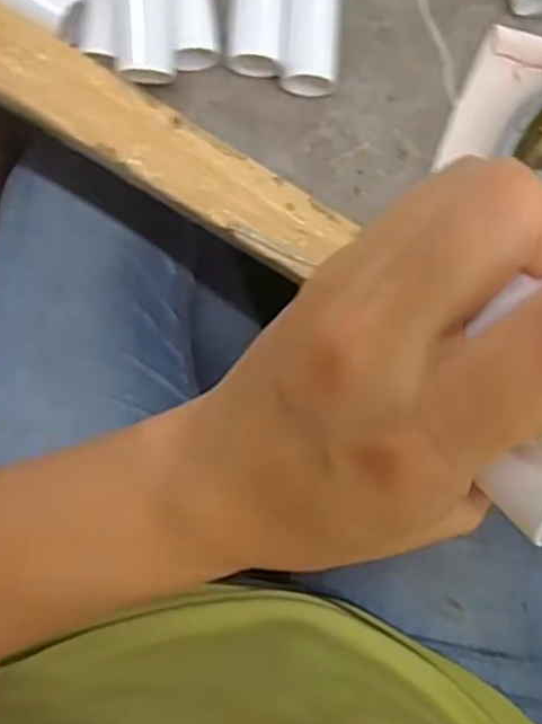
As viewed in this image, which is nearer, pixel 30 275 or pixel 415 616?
pixel 415 616

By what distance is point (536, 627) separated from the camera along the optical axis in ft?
1.31

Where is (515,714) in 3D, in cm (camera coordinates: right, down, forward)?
(12.9, 18.4, 38.2)

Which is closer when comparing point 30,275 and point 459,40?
point 459,40

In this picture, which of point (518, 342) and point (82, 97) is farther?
point (82, 97)

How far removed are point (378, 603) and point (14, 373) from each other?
0.806ft

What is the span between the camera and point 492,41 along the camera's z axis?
30.8cm

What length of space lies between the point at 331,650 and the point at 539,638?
13.5 centimetres

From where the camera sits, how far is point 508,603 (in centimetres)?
39.6

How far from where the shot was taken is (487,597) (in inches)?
15.58

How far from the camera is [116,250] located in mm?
476

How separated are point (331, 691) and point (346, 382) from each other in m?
0.22

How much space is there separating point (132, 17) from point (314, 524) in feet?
0.67

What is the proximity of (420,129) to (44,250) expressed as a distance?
261mm

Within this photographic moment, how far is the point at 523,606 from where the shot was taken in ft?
1.31

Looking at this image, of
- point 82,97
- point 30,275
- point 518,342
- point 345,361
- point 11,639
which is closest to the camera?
point 518,342

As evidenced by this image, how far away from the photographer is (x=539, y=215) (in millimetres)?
143

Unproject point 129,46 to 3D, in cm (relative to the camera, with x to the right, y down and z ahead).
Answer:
(-5.1, -11.5, 27.9)

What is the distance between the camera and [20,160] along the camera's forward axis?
1.693 ft

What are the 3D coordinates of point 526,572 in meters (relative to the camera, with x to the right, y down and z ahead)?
(0.141, 0.116, 0.401)

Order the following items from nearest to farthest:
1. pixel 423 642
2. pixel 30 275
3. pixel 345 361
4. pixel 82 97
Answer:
pixel 345 361 < pixel 82 97 < pixel 423 642 < pixel 30 275

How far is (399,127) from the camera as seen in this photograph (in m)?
0.31
